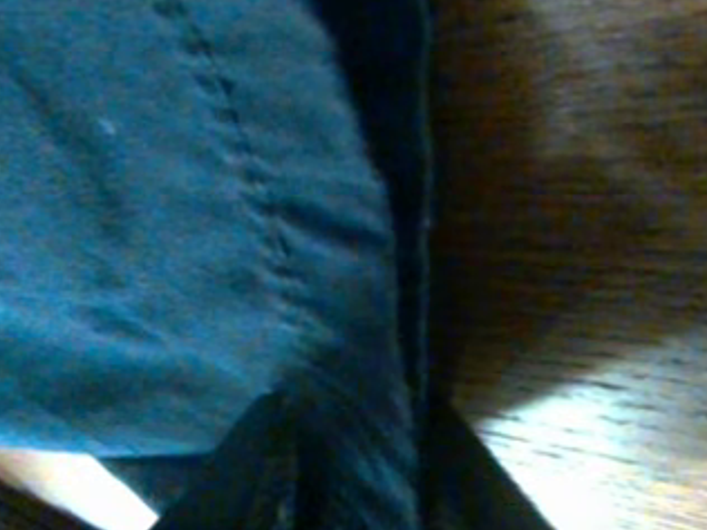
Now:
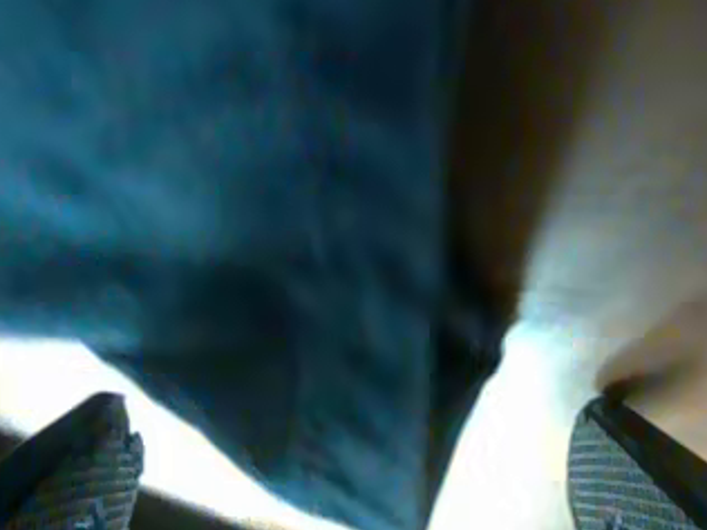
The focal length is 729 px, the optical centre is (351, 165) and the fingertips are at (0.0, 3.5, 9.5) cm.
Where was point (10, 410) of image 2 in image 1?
[62, 496]
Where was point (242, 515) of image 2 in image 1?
out of view
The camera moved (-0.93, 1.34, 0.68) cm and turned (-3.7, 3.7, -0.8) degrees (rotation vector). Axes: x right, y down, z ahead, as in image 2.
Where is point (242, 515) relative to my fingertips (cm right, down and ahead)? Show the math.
Same point in image 1: out of view, so can't triangulate
Depth by eye ≈ 21.9 cm
Right of the camera = (x − centre x) × depth / focal length = (242 − 351) × 21.9 / 729 = -3.3 cm
Down from the camera = (y − centre y) × depth / focal length = (515 − 165) × 21.9 / 729 = 10.5 cm
Offset = (right, down, depth) − fingertips = (-3.3, 10.5, 21.9) − (0.0, 3.5, 9.5) = (-3.3, 7.0, 12.4) cm
Would the fingertips close on that exact spot? no
